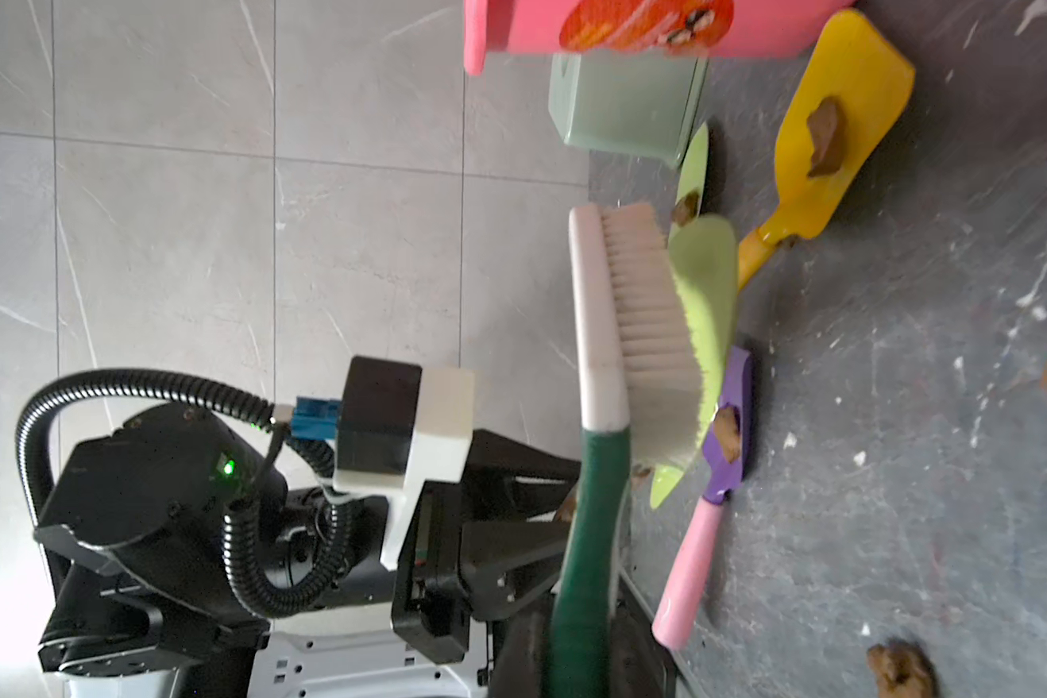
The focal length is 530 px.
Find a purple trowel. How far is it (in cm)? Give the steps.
Pixel: (693, 561)
Endpoints: (670, 649), (751, 357)
Size in pixels = √((751 - 670)² + (649 - 357)²) = 303 px
Real size ≈ 19.6 cm
Distance from the camera = focal length × real size / size in pixels = 530 × 19.6 / 303 = 34.3 cm
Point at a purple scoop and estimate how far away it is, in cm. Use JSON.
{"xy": [731, 472], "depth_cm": 35.0}
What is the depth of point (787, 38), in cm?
26.6
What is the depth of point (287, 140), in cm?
73.5
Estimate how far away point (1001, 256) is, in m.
0.187
